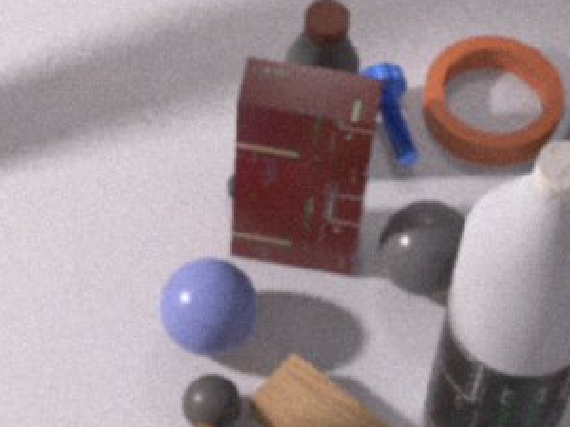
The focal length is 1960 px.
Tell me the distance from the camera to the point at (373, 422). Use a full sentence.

The point at (373, 422) has a depth from the camera of 1.28 m.

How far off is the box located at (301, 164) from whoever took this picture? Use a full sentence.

From where the picture was taken, the box located at (301, 164) is about 1.26 m away.

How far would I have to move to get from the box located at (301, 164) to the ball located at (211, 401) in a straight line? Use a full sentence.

The direct distance between the box located at (301, 164) and the ball located at (211, 401) works out to 0.16 m.

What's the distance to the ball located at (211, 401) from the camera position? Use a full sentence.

The camera is separated from the ball located at (211, 401) by 1.27 m.

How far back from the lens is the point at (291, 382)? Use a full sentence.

Seen from the camera, the point at (291, 382) lies at a depth of 1.29 m.

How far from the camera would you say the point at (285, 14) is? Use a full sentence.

Judging by eye, the point at (285, 14) is 1.49 m from the camera.

